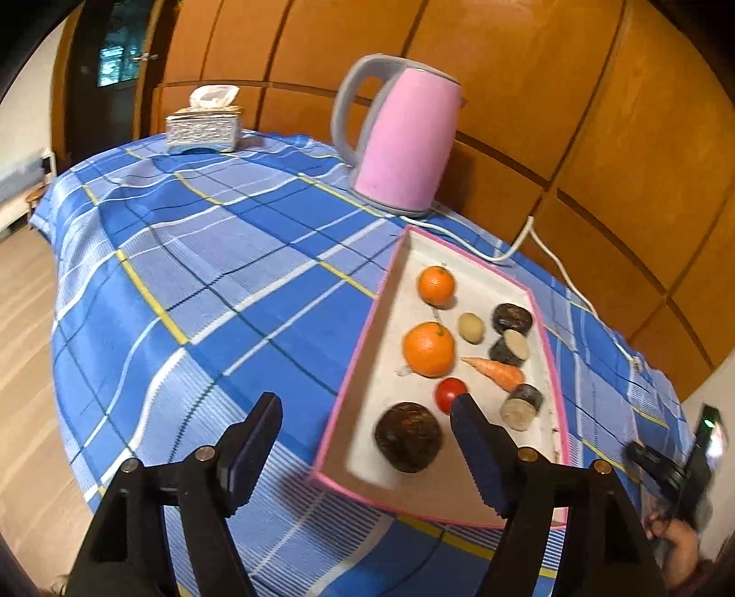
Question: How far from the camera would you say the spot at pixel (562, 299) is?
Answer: 0.43 m

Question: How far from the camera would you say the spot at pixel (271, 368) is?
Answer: 0.18 m

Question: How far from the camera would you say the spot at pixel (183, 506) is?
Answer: 0.05 m

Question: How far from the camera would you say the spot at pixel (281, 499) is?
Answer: 0.13 m

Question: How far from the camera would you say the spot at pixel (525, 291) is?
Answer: 0.33 m

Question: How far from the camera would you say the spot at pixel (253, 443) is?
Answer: 0.08 m

